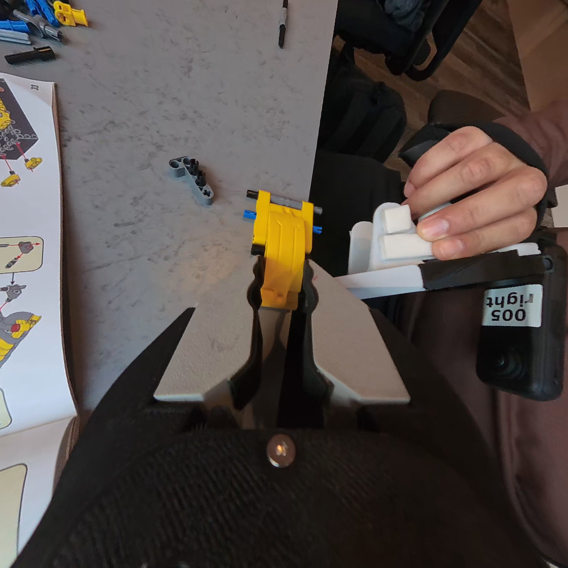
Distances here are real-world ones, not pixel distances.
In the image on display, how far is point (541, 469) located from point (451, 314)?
5.02 inches

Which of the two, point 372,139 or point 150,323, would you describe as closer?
point 150,323

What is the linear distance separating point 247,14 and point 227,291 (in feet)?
0.88

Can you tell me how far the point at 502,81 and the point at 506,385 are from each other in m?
3.33

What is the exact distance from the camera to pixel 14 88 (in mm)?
127

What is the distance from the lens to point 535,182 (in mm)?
127

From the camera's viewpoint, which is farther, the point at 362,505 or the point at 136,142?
the point at 136,142

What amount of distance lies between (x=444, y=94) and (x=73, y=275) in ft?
1.43

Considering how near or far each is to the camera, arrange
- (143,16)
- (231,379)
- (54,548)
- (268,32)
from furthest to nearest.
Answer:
(268,32), (143,16), (231,379), (54,548)

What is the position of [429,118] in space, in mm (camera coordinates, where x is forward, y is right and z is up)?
(289, 176, 201)

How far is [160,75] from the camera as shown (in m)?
0.17

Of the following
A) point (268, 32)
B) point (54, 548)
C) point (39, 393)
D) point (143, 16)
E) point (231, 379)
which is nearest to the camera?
point (54, 548)

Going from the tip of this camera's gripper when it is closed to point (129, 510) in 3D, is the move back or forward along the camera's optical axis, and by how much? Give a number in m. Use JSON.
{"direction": "back", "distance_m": 0.110}

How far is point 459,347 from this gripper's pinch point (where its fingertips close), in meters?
0.20

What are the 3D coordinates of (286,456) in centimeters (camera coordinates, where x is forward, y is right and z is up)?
(5.2, 0.1, -3.8)

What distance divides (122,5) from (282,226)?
0.20 m

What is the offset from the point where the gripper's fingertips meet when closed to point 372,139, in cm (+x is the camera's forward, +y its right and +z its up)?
(60.9, 28.4, 44.7)

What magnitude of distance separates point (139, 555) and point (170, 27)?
282mm

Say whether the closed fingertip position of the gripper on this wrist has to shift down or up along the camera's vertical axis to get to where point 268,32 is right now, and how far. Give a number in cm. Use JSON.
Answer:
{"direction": "up", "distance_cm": 21.4}

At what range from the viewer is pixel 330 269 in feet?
0.60

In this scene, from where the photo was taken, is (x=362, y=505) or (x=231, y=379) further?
(x=231, y=379)

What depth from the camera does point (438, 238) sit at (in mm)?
143

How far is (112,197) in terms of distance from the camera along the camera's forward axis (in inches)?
5.29

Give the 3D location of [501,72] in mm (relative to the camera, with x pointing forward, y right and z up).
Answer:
(2222, 2029, 1971)

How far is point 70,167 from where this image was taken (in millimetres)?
131

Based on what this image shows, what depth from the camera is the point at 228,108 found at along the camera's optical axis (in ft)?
0.59

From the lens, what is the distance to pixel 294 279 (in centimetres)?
14.5
